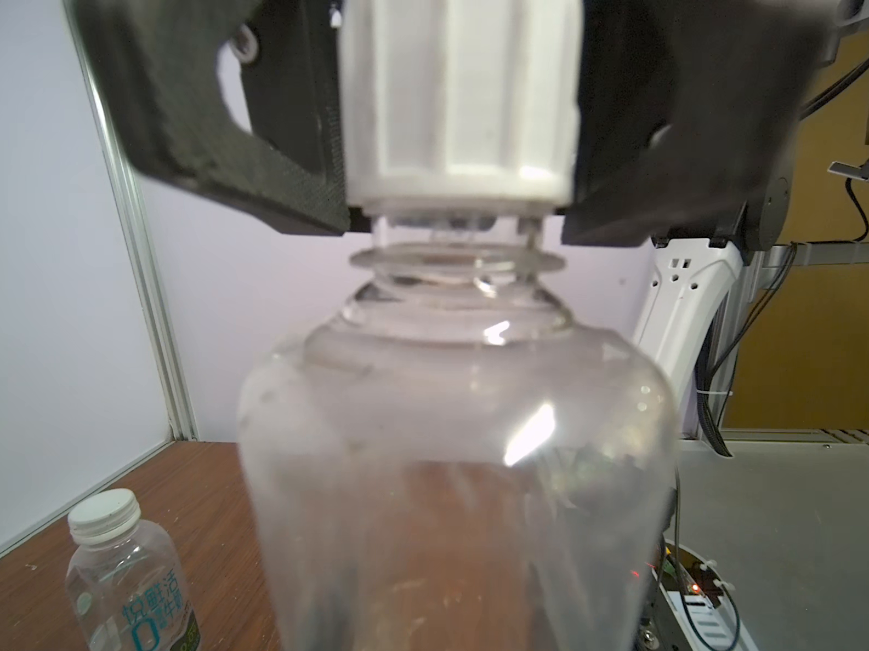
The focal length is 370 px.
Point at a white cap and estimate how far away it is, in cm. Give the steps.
Position in the image: (105, 514)
Edge pixels: (94, 495), (113, 538)
Apparent span = sqrt((113 - 94)**2 + (538 - 495)**2) = 47 px
True span ~ 3.4 cm
Depth = focal length * true span / apparent span = 370 * 3.4 / 47 = 26.8 cm
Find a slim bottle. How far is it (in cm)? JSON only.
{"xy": [127, 585], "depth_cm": 28.2}
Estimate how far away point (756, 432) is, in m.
0.616
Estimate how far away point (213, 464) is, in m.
0.638
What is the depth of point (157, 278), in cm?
64.8
